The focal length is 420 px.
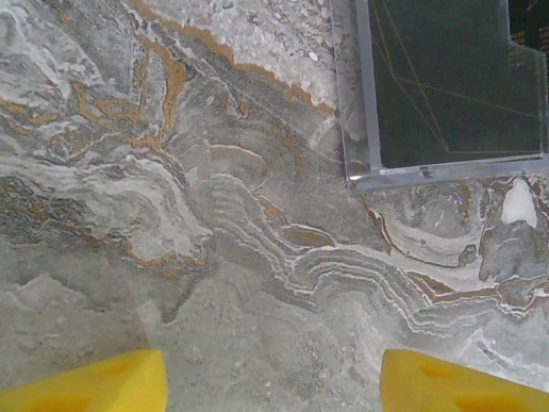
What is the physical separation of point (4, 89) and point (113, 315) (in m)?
0.05

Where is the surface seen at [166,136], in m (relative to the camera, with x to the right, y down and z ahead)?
(-0.025, -0.016, 0.097)

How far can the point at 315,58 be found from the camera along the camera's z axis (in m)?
0.12

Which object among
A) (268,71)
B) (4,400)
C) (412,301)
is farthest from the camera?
(412,301)

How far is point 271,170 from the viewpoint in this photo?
10.9 cm

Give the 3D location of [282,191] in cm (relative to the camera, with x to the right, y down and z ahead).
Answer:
(0.2, -0.4, 11.1)

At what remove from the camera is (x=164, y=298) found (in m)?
0.10

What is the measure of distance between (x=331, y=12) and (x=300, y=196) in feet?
0.17

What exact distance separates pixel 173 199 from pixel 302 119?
0.136 ft

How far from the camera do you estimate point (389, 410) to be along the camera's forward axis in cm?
8.6

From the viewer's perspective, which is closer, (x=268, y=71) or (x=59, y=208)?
(x=59, y=208)

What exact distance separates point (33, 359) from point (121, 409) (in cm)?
2.9

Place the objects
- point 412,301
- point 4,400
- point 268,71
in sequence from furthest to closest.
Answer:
point 412,301, point 268,71, point 4,400

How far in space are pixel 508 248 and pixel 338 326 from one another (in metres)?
0.08

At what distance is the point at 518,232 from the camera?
6.20 inches

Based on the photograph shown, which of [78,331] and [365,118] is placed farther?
[365,118]

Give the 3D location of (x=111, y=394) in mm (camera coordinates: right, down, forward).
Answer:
(-27, 31, 68)

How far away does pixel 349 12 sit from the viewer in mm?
121

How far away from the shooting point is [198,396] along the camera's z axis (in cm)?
9.9

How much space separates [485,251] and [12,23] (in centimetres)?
15.3

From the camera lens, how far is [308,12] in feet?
0.38

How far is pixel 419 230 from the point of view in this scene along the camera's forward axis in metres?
0.13
